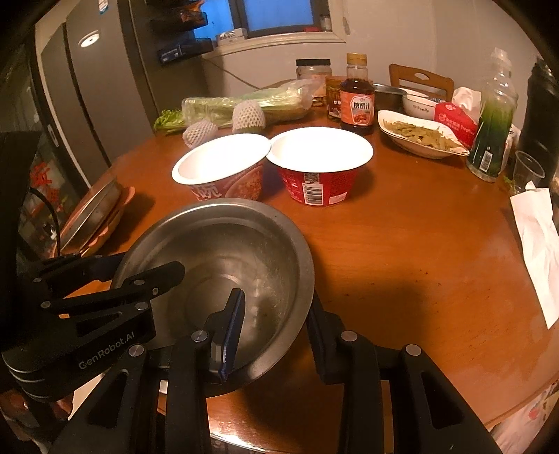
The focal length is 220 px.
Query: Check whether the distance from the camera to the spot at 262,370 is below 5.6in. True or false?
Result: true
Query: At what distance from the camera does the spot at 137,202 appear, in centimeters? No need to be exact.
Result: 28cm
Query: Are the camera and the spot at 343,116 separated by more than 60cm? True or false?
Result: false
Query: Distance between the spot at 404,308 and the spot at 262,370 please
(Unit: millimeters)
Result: 112mm
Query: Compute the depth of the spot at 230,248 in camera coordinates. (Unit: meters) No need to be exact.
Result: 0.17m
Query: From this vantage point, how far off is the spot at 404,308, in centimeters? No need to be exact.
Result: 13cm
